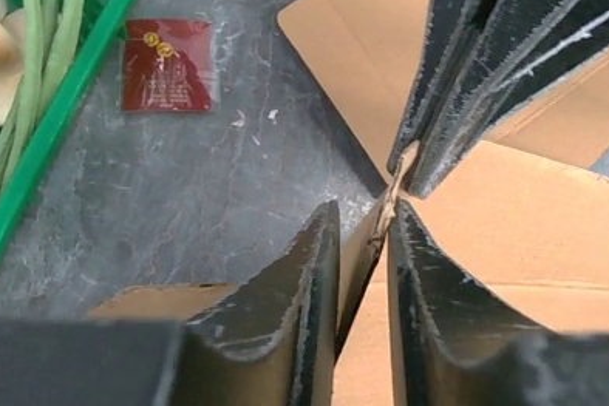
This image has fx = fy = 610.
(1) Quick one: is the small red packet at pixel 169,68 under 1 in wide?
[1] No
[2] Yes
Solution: 1
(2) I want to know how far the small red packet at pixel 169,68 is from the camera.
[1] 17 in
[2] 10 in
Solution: 1
